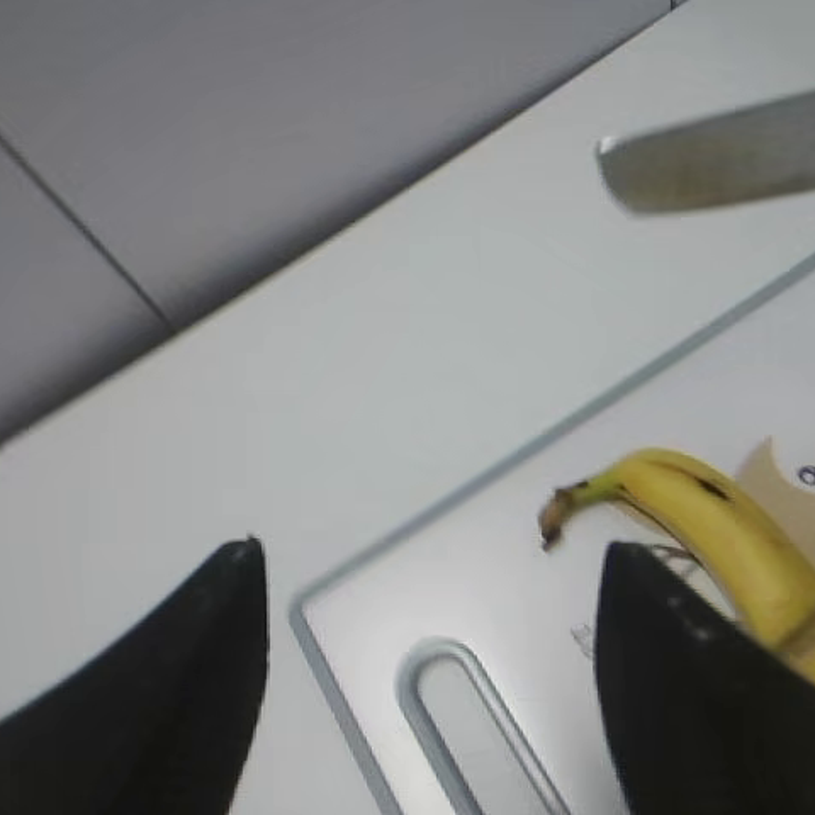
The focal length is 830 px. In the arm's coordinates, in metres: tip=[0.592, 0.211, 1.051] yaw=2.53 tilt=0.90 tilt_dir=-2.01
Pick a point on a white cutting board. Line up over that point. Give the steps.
White cutting board: pixel (788, 372)
Where the gripper would land: (560, 780)
Error right in the image ≈ 0.126 m
Error up in the image ≈ 0.180 m
Image right, in the arm's axes = (cos(yaw), sin(yaw)) = (cos(2.53), sin(2.53)) = (-0.819, 0.574)
Image up, in the arm's axes = (-sin(yaw), cos(yaw)) = (-0.574, -0.819)
Move = error right * image right + error up * image up = 0.126 * (-0.819, 0.574) + 0.180 * (-0.574, -0.819) = (-0.207, -0.075) m
Target = tip + move = (0.592, 0.211) + (-0.207, -0.075) = (0.385, 0.136) m
Distance to move = sqrt((-0.207)^2 + (-0.075)^2) = 0.220 m
Lined up already (within 0.02 m)? 0.220 >= 0.02, so no
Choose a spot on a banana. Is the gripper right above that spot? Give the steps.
Banana: pixel (776, 593)
Where the gripper would land: (560, 780)
Error right in the image ≈ 0.093 m
Error up in the image ≈ 0.064 m
Image right, in the arm's axes = (cos(yaw), sin(yaw)) = (cos(2.53), sin(2.53)) = (-0.819, 0.574)
Image up, in the arm's axes = (-sin(yaw), cos(yaw)) = (-0.574, -0.819)
Move = error right * image right + error up * image up = 0.093 * (-0.819, 0.574) + 0.064 * (-0.574, -0.819) = (-0.113, 0.001) m
Target = tip + move = (0.592, 0.211) + (-0.113, 0.001) = (0.479, 0.212) m
Distance to move = sqrt((-0.113)^2 + 0.001^2) = 0.113 m
Lined up (within 0.02 m)? 0.113 >= 0.02, so no
